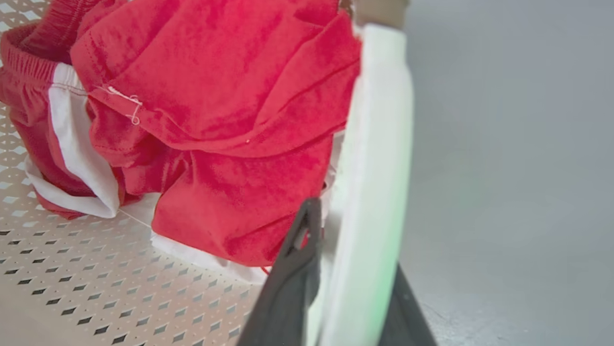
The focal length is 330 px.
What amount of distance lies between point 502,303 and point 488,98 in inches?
5.74

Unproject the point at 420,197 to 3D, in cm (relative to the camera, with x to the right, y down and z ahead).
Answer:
(8.5, 1.8, 24.2)

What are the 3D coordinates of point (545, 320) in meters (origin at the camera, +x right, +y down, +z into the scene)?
(0.167, 0.103, 0.213)

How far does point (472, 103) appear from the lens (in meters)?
0.224

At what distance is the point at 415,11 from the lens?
235mm

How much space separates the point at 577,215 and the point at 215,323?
247 millimetres

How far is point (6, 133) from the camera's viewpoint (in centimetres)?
24.4

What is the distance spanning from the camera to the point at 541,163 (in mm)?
209

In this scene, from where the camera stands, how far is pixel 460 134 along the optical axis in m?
0.228

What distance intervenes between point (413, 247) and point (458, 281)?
1.61 inches

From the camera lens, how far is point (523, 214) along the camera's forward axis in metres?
0.216

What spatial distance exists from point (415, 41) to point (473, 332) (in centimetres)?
21.8

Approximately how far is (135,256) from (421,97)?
0.237m

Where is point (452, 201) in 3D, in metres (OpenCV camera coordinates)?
(0.106, 0.020, 0.233)

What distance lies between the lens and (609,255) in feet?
0.642

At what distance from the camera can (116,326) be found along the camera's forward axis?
0.660 ft

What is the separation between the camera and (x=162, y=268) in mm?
240

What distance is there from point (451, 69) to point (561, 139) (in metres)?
0.086
